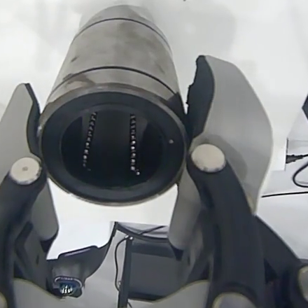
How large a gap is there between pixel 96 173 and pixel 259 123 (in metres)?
0.055

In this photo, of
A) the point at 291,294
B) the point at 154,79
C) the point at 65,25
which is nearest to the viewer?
the point at 291,294

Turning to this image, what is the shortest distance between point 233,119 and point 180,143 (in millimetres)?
17

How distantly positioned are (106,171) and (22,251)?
0.041 metres

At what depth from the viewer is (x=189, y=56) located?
0.573 feet

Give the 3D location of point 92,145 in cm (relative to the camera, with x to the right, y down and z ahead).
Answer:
(-2.2, -0.3, 11.6)

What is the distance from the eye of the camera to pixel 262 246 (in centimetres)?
8.4

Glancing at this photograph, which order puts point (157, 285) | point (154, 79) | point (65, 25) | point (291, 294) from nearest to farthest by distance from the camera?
1. point (291, 294)
2. point (154, 79)
3. point (65, 25)
4. point (157, 285)

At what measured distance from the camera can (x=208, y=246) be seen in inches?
3.20

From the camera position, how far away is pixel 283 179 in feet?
3.830

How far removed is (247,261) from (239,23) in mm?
123

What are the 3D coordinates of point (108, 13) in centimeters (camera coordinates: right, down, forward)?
(-2.2, -6.7, 15.0)

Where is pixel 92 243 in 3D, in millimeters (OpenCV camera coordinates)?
(-140, 196, 782)

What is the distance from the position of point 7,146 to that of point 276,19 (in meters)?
0.135

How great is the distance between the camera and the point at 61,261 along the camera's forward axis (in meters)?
0.783

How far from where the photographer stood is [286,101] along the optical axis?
197 millimetres

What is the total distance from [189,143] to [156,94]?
0.060ft

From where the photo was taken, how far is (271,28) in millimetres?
161

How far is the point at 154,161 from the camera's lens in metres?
0.111

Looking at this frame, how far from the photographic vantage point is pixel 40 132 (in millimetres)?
101

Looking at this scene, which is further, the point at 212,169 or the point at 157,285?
the point at 157,285

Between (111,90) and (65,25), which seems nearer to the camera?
(111,90)
